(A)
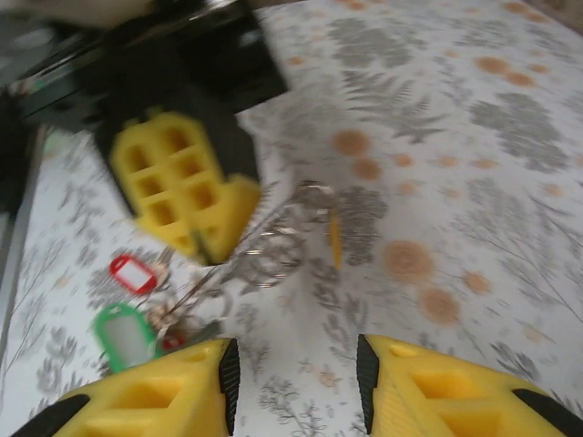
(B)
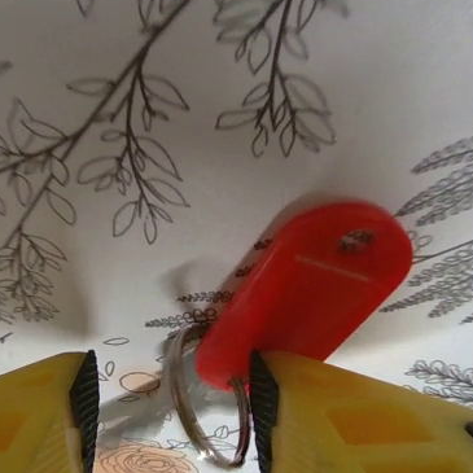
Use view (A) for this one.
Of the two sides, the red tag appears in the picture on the left.
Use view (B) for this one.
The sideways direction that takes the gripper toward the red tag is right.
